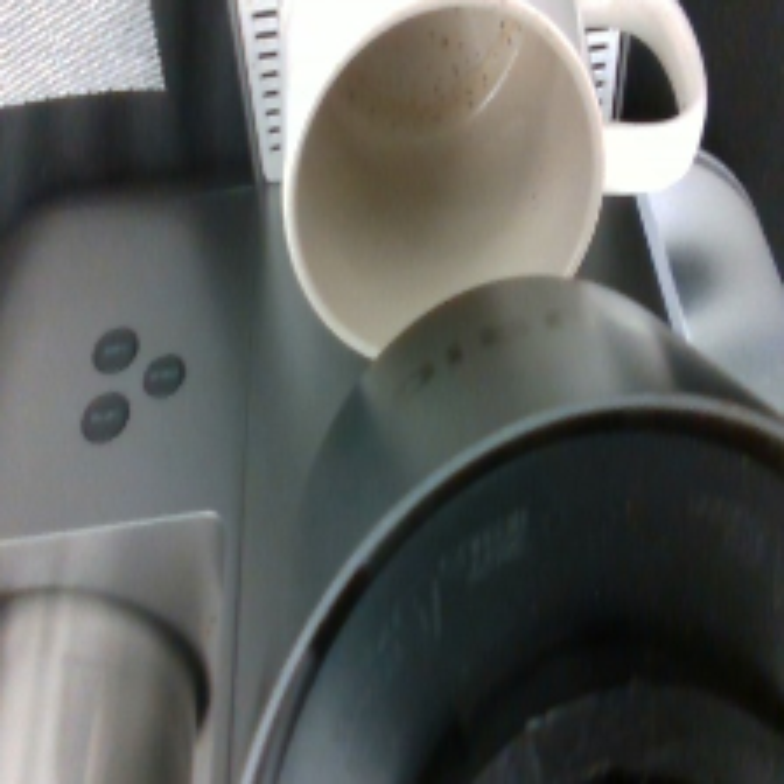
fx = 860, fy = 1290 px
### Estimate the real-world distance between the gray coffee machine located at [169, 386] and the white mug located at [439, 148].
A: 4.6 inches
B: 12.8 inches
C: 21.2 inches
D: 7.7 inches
A

